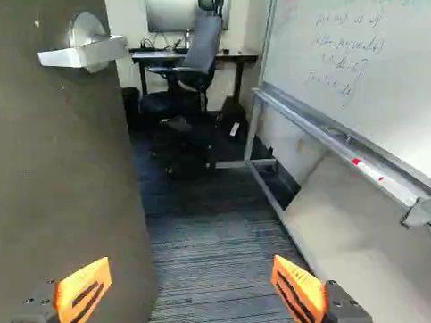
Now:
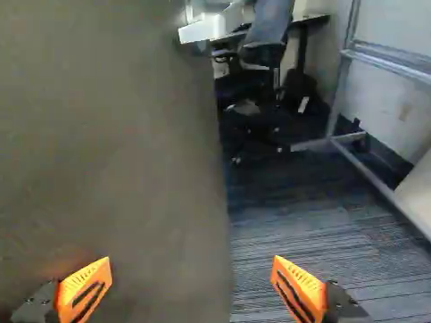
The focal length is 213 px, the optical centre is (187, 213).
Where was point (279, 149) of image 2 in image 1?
[207, 165]
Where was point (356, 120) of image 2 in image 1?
[271, 149]
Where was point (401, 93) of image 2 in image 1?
[298, 131]
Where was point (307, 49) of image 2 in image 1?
[241, 81]
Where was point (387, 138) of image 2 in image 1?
[289, 166]
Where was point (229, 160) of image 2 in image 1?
[162, 170]
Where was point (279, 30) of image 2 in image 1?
[208, 61]
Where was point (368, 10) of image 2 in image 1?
[272, 58]
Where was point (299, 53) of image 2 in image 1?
[235, 84]
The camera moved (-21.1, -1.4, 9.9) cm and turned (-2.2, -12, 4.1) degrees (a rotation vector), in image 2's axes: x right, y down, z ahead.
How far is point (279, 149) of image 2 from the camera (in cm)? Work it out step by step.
Match in image 1: (207, 165)
Lens distortion: small
Corrected for the turn = (207, 165) rotated by (2.2, 12, -4.1) degrees = (250, 151)
Parallax in x = 250 - 279 = -29 px
Pixels from centre = 250 - 187 = 63 px
Depth = (focal length * move right - pixels from centre * move ahead) / parallax = (213 * (-21.1) - 63 * 9.9) / (-29) = (-4494.3 - 623.7) / (-29) = -5118 / (-29) = 176.5 cm
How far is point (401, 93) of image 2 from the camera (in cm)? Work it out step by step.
Match in image 1: (298, 131)
Lens distortion: too large to triangulate
Estimated depth ~ 122.2 cm
